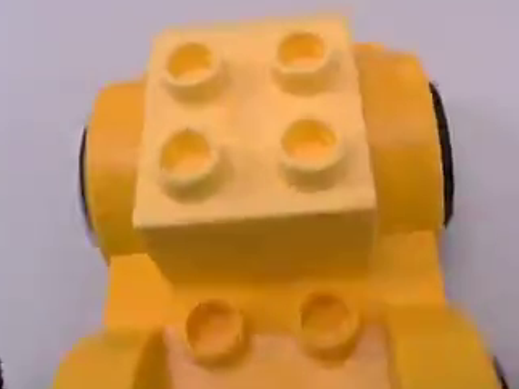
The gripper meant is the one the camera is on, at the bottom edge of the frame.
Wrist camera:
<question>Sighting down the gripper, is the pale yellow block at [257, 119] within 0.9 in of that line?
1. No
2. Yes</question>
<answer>1.</answer>
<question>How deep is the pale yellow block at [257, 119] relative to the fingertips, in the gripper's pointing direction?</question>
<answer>1.1 cm</answer>
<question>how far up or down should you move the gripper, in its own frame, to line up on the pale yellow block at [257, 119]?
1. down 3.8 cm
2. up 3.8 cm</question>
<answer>2.</answer>
